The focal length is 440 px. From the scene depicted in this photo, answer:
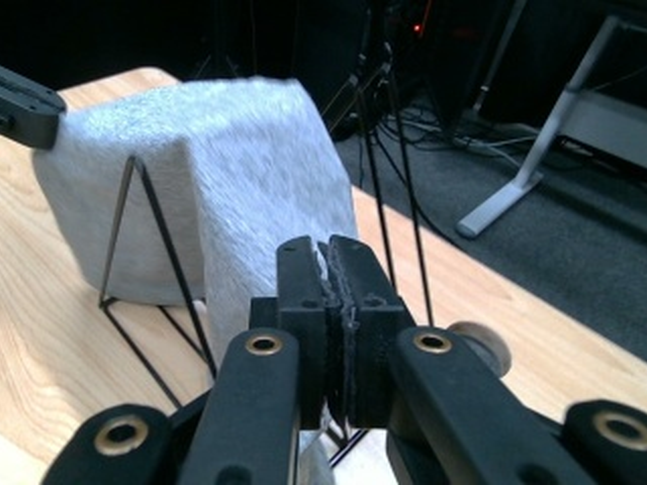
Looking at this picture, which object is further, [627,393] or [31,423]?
[627,393]

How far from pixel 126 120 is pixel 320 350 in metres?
0.17

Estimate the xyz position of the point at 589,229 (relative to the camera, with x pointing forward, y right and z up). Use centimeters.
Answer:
(149.0, 84.8, 4.2)

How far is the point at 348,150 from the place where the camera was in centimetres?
166.6

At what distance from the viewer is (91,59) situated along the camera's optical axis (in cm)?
123.3

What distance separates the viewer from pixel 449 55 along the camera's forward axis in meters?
1.79

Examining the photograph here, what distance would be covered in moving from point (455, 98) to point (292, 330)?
59.63 inches

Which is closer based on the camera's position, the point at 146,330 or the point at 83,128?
the point at 83,128

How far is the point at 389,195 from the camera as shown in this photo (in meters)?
1.48

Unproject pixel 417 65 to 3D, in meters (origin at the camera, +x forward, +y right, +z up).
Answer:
(1.868, 0.386, 0.736)

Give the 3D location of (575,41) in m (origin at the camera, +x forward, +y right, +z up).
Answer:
(1.605, 0.868, 0.699)

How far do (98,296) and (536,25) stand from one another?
1.79 metres

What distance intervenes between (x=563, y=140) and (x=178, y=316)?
6.097 ft

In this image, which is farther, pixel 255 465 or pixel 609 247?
pixel 609 247

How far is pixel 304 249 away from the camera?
109 mm

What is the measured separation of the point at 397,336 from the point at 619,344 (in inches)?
52.71

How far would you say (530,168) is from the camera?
58.85 inches

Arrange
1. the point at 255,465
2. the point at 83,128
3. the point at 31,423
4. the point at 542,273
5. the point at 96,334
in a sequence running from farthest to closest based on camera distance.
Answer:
the point at 542,273
the point at 96,334
the point at 31,423
the point at 83,128
the point at 255,465

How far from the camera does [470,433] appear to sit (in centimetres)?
5.5

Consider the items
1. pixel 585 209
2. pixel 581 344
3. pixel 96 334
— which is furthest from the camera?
pixel 585 209

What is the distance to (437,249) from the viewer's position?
1.329 ft

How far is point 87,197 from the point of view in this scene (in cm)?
23.1
